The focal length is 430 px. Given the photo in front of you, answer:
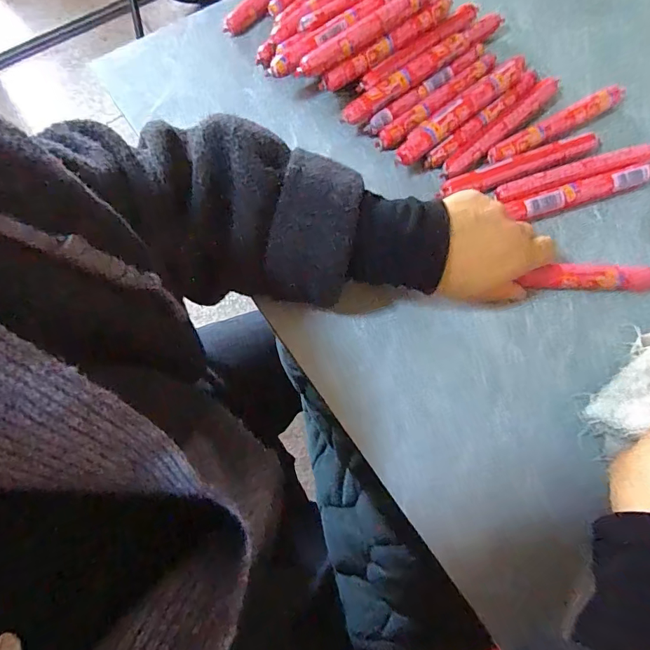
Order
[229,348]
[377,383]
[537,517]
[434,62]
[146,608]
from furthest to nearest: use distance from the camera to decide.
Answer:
[229,348], [434,62], [377,383], [537,517], [146,608]

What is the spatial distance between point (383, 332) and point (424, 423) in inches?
3.22

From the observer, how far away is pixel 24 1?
187.2cm

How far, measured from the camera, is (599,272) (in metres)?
0.348

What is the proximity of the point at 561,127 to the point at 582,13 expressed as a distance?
17.7 centimetres

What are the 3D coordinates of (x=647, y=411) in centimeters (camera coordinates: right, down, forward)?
(21.1, 5.7, 28.4)

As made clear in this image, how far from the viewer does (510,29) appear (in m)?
0.473

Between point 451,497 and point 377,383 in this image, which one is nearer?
point 451,497

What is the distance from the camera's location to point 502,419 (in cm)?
33.4

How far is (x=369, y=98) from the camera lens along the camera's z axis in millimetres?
416

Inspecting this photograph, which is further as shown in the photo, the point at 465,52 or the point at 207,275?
the point at 465,52

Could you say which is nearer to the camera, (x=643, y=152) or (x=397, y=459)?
(x=397, y=459)

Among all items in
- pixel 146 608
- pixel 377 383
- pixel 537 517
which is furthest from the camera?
pixel 377 383

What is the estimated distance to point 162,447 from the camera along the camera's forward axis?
188mm

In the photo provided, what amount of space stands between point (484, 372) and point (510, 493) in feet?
0.298

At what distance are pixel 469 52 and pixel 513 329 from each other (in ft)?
0.949

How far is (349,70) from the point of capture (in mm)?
411

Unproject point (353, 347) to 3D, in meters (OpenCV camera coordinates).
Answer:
(0.024, 0.019, 0.366)

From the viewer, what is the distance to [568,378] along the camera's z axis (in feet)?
1.118

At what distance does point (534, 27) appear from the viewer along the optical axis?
47.3cm

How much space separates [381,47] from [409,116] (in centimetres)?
6.8

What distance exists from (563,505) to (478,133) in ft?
1.065

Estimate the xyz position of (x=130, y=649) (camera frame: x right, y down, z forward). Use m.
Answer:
(-0.073, 0.121, 0.161)
